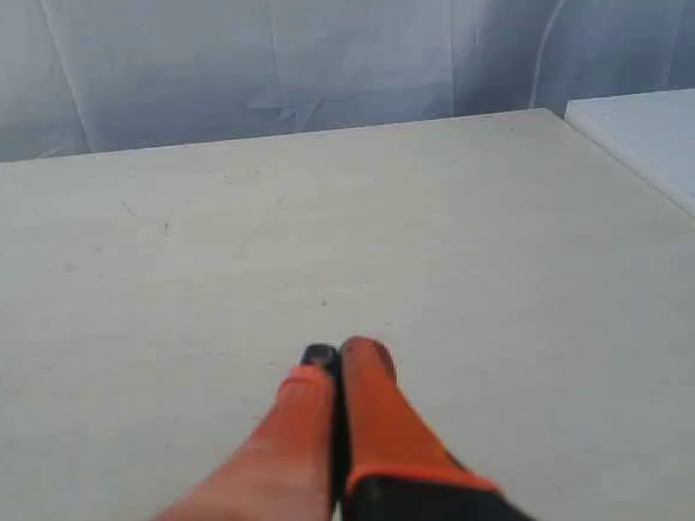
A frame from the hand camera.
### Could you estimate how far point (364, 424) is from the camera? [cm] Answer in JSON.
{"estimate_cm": 8.5}

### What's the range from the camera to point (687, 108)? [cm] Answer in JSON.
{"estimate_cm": 62.9}

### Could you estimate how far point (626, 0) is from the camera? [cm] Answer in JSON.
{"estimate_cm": 67.8}

